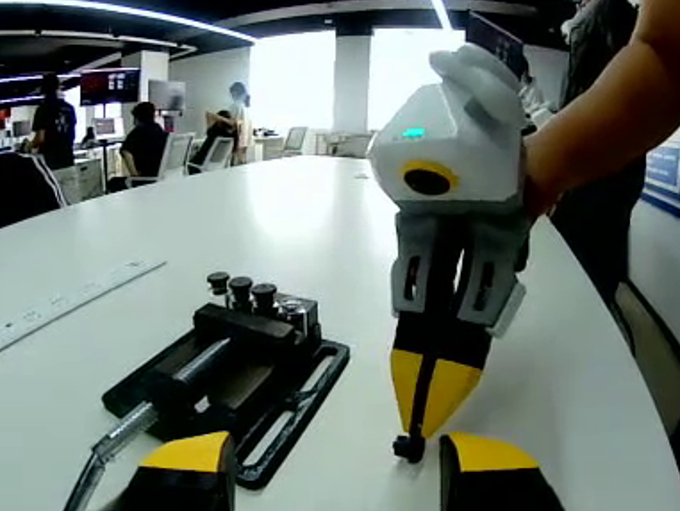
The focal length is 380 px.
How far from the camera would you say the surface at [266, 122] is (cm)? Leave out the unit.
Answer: 582.5
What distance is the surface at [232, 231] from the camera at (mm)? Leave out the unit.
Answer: 627
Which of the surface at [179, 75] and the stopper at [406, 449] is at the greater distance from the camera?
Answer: surface at [179, 75]
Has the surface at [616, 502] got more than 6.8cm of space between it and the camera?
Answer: yes
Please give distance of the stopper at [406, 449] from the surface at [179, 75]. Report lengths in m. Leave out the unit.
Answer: 7.508
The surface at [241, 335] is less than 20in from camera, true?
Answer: yes
